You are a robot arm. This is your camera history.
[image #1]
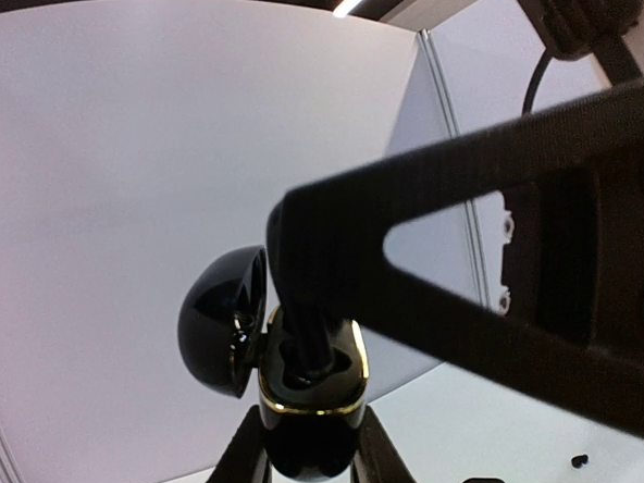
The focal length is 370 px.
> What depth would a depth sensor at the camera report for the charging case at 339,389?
6.8 cm
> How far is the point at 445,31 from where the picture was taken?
92.3 cm
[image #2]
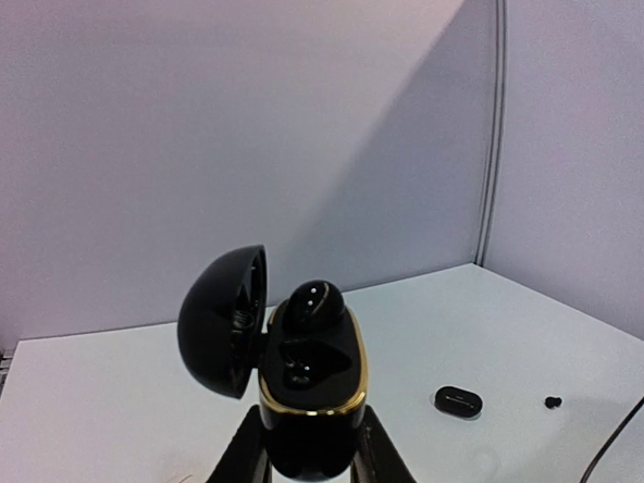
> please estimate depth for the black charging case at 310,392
6.8 cm
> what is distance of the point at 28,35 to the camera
36.3 cm
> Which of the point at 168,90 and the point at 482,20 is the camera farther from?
the point at 482,20
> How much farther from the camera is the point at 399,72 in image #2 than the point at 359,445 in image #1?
63.8 cm
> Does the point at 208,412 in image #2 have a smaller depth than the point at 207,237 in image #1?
yes
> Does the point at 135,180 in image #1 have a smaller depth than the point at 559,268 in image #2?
yes
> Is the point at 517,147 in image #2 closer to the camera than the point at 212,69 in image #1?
no
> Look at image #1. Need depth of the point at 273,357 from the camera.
7.0 cm
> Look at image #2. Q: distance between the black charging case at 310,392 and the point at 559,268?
96.5 cm
